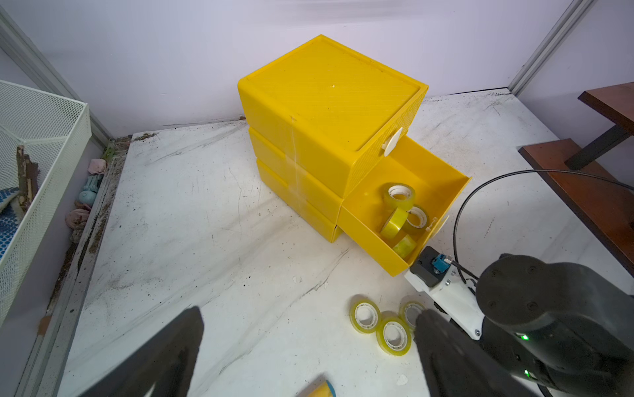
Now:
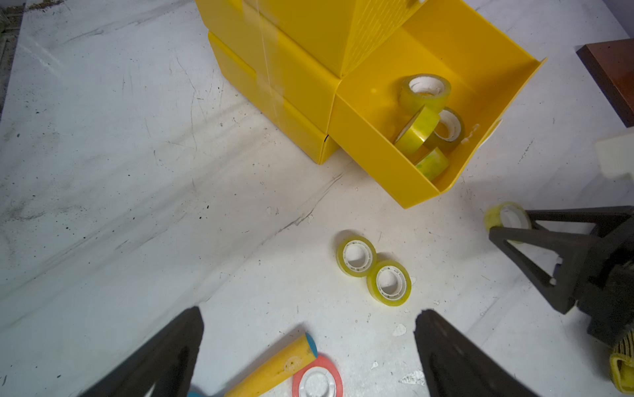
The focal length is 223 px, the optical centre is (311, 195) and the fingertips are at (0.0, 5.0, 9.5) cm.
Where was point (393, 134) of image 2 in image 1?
[380, 223]
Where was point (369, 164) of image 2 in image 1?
[365, 246]
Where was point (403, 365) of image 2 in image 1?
out of view
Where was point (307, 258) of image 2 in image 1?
[325, 317]
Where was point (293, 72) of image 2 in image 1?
[315, 191]
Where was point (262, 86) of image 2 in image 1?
[291, 192]
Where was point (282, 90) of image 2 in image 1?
[306, 197]
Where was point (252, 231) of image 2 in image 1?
[283, 295]
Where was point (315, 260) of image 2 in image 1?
[331, 319]
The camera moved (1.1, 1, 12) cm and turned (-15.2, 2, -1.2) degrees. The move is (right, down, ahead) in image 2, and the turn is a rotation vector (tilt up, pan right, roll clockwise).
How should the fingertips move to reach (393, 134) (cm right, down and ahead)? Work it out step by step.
In image 1: (380, 223)
Lens distortion: small, but non-square pixels can throw off triangulation
Depth ≈ 24.5 cm
Right of the camera ≈ 9.0 cm
Down from the camera ≈ -6.3 cm
From the fingertips = (right, down, depth) - fingertips = (9.0, -6.3, 24.5) - (0.0, 5.0, 9.5) = (9.0, -11.3, 15.0) cm
Between the fingers? no
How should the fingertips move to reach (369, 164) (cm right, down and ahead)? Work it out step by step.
In image 1: (365, 246)
Lens distortion: small, but non-square pixels can throw off triangulation
Depth ≈ 21.7 cm
Right of the camera ≈ 5.7 cm
Down from the camera ≈ -2.8 cm
From the fingertips = (right, down, depth) - fingertips = (5.7, -2.8, 21.7) - (0.0, 5.0, 9.5) = (5.7, -7.8, 12.2) cm
Between the fingers? no
